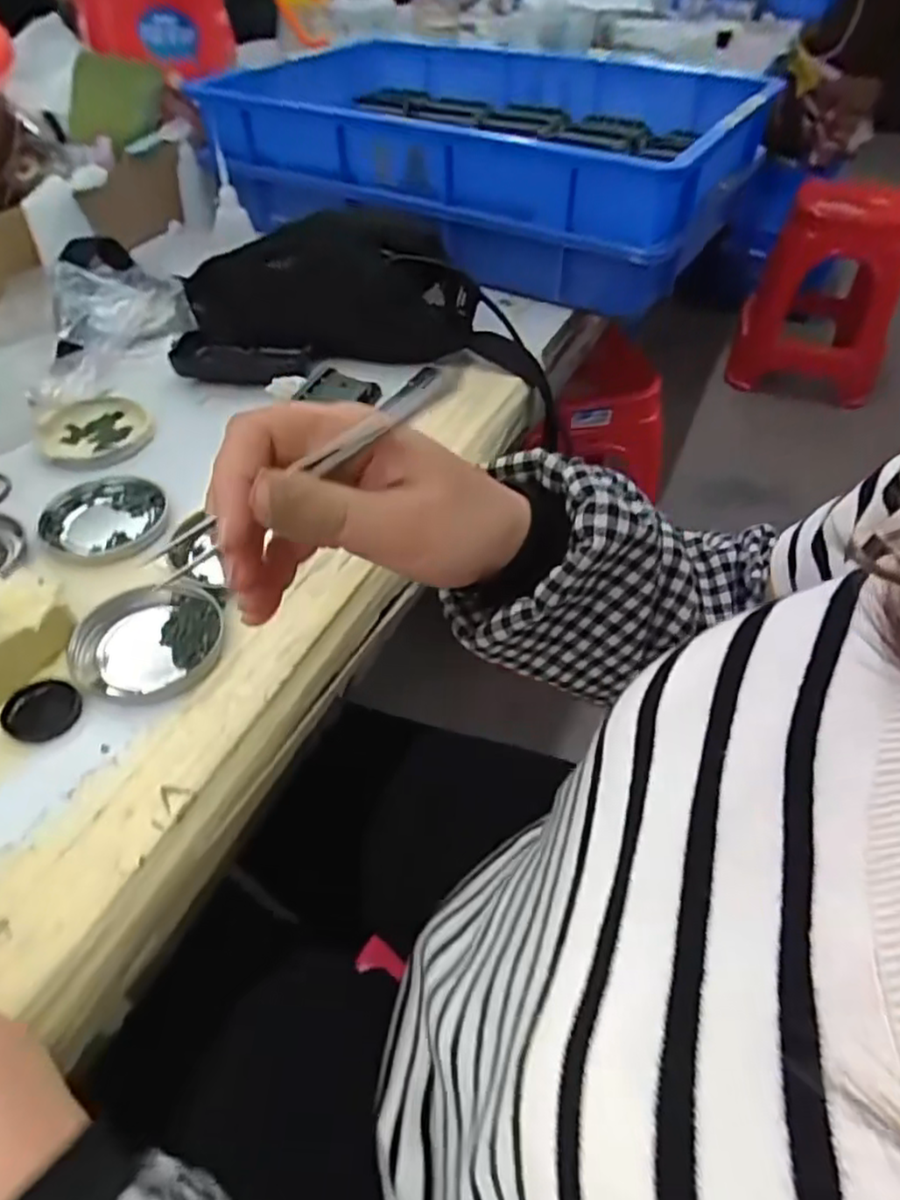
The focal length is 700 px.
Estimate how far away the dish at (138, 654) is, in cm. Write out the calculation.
Edges: (68, 643), (224, 642)
True size ≈ 8.5 cm
Size in pixels = √((224 − 68)² + (643 − 642)²) = 156 px
Distance from the camera = focal length × true size / size in pixels = 700 × 8.5 / 156 = 38.1 cm
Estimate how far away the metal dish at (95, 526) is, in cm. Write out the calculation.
Edges: (38, 537), (168, 503)
True size ≈ 8.8 cm
Size in pixels = √((168 − 38)² + (537 − 503)²) = 134 px
Distance from the camera = focal length × true size / size in pixels = 700 × 8.8 / 134 = 46.0 cm
